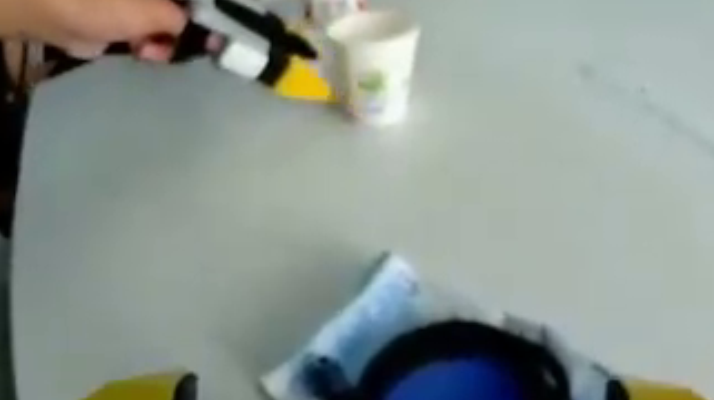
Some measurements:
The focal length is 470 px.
Query: Can I get the width of the cup?
Result: 6.3 centimeters
Query: Guess how far the cup is from the lens.
Result: 36.6 centimeters
